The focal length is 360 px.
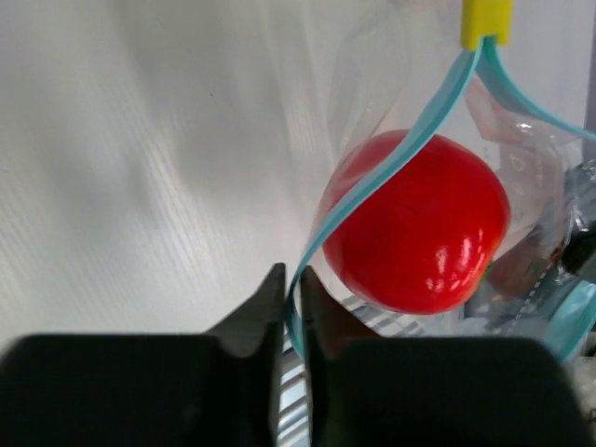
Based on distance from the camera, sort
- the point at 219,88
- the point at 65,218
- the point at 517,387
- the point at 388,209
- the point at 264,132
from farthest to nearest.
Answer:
1. the point at 264,132
2. the point at 219,88
3. the point at 65,218
4. the point at 388,209
5. the point at 517,387

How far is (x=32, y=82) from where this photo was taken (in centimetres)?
20.4

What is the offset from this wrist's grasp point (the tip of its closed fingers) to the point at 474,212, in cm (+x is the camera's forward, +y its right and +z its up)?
(0.7, 7.8, 2.5)

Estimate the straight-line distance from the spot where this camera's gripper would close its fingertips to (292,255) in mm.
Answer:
175

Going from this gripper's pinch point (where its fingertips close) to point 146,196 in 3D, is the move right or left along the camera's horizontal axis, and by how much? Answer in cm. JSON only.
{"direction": "left", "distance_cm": 10.3}

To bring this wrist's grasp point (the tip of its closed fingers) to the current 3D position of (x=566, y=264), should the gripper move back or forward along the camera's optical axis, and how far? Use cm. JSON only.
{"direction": "back", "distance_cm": 2.4}

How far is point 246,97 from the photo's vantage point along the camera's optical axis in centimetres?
27.0

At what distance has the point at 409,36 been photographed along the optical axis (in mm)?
338

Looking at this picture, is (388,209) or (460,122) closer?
(388,209)

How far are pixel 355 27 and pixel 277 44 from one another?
78mm

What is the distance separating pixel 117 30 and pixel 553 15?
508 millimetres

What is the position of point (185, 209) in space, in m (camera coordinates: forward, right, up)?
(0.265, -0.083, 0.013)

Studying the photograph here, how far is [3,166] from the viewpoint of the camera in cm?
20.5

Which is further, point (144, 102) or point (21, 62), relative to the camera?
point (144, 102)

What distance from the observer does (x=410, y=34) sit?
1.108 feet

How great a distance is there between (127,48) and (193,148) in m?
0.072

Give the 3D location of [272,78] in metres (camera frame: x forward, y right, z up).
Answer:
(0.277, -0.021, 0.114)

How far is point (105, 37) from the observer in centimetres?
21.7

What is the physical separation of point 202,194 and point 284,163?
0.237 ft

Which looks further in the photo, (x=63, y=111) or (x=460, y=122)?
(x=460, y=122)

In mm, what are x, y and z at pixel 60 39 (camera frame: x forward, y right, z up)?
(206, -137, 107)

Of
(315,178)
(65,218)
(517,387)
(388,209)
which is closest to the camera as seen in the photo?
(517,387)

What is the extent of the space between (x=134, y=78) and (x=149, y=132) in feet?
0.112

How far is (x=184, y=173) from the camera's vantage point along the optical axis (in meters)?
0.259

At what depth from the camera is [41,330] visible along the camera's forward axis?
0.768 feet

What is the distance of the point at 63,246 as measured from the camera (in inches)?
9.05

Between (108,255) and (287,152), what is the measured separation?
0.505 ft
